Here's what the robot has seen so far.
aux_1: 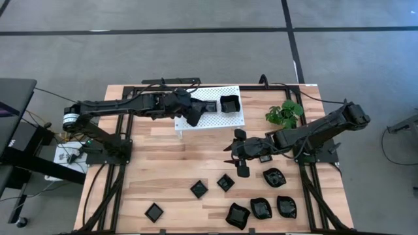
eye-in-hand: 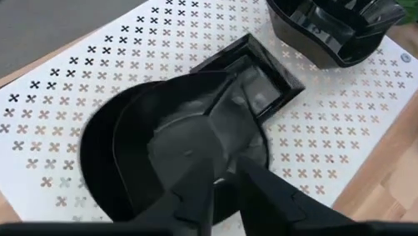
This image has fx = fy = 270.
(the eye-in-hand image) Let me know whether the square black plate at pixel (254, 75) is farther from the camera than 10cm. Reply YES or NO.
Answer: YES
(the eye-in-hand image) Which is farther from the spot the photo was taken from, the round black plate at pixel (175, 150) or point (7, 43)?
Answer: point (7, 43)
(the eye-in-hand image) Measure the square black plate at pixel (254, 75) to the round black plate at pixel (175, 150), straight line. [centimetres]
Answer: ~9.0cm
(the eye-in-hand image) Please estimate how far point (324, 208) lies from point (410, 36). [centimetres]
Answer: ~52.6cm
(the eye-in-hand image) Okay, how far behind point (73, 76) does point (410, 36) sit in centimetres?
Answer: ~26.5cm
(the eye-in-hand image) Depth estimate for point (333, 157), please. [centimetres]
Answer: ~20.1cm
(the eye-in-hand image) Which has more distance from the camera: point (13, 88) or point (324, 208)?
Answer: point (13, 88)
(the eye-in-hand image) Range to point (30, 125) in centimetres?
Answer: ~17.6cm
